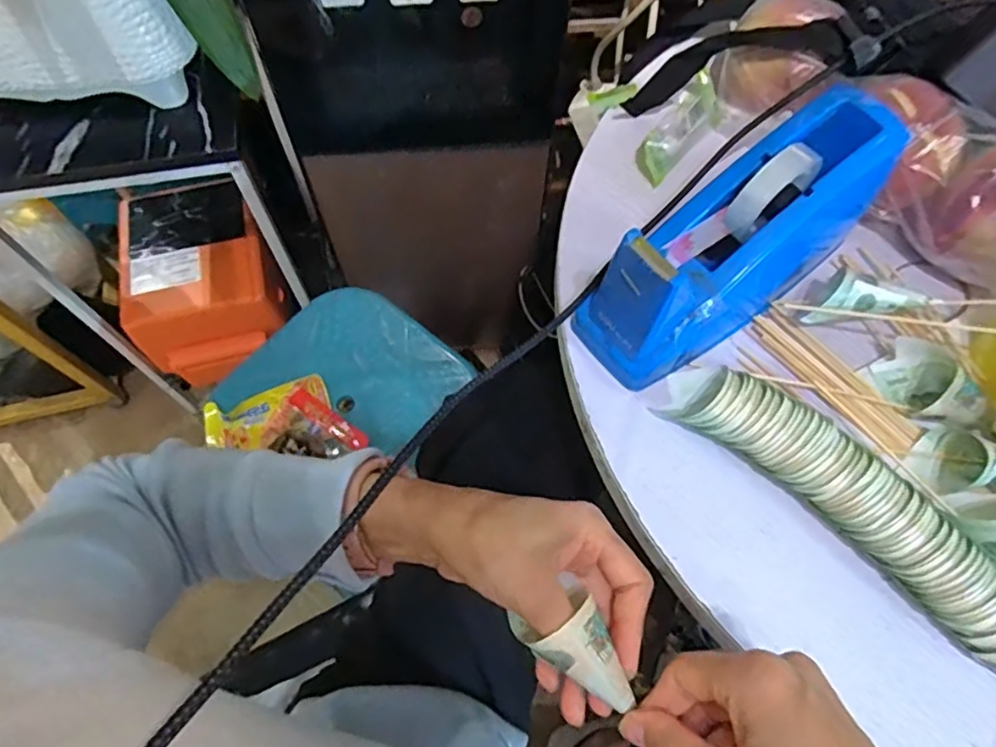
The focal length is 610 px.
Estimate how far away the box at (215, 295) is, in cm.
97.6
